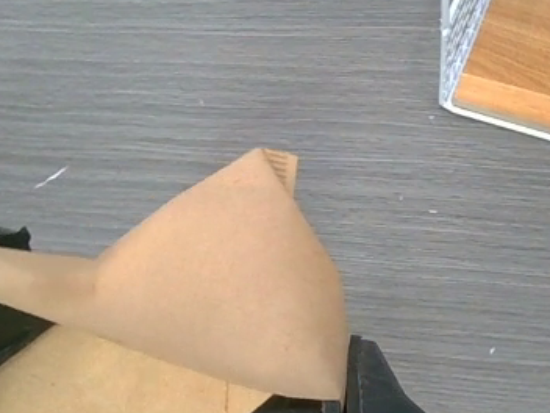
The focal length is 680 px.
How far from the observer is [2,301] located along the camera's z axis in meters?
0.138

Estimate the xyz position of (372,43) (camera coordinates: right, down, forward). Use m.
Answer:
(0.067, -0.109, 0.461)

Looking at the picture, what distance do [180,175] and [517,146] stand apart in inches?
8.52

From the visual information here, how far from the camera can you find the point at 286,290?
13.0 cm

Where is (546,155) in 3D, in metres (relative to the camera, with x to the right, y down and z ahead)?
(0.166, -0.032, 0.401)

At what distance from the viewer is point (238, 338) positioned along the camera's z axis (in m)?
0.123

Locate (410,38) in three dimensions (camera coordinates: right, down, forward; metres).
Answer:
(0.091, -0.111, 0.455)

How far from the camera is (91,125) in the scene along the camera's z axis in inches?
19.21

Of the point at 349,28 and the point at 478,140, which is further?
the point at 349,28

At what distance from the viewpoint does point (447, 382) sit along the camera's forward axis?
364mm

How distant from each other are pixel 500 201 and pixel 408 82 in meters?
0.102

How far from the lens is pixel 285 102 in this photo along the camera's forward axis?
0.459m

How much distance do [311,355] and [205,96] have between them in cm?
37.5

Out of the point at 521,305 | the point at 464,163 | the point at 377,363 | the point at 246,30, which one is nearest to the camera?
the point at 377,363

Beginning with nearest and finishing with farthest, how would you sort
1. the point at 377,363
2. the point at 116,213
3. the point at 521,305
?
the point at 377,363, the point at 521,305, the point at 116,213

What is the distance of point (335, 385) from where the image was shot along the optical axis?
0.108m

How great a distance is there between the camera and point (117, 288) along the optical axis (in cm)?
13.8

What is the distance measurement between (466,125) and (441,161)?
2.9 centimetres

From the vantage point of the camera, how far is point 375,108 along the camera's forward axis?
44.1 cm

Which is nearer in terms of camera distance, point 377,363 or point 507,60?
point 377,363

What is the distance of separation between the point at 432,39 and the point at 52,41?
0.273 meters

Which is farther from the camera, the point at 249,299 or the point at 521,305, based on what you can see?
the point at 521,305

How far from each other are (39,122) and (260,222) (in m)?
0.392
